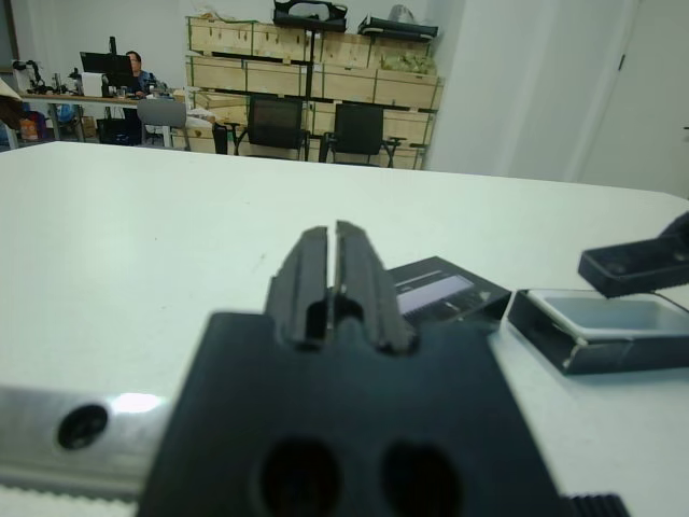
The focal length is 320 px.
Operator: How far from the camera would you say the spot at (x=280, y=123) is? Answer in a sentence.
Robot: The depth is 2.61 m.
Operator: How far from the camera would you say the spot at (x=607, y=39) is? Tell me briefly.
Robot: 2.49 m, roughly.
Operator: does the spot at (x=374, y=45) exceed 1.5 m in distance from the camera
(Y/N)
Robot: Y.
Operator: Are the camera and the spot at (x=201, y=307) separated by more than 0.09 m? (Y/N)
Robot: Y.
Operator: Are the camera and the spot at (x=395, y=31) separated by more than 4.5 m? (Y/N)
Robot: N.
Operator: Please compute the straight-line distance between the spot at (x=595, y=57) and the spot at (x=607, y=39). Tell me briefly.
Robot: About 0.16 m.
